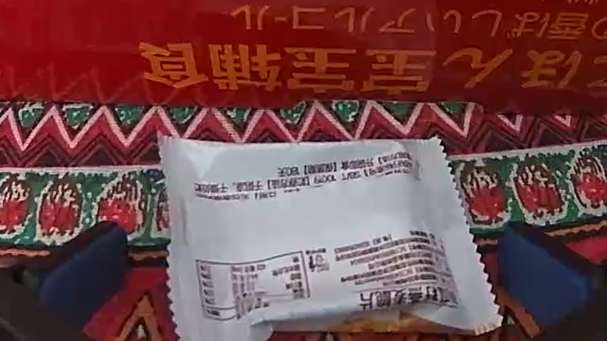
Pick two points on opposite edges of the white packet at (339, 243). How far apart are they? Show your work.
Real span: about 8.0 cm
Edge pixels: (168, 254), (472, 236)
Span in pixels = sqrt((472 - 168)^2 + (254 - 236)^2) = 305 px
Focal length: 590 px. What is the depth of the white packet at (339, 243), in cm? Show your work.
Distance from the camera = focal length * real span / span in pixels = 590 * 8.0 / 305 = 15.5 cm
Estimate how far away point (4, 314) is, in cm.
7.2
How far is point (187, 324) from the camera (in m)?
0.134
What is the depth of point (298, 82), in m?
0.173
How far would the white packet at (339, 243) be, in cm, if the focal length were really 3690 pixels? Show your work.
Distance from the camera = focal length * real span / span in pixels = 3690 * 8.0 / 305 = 96.8 cm
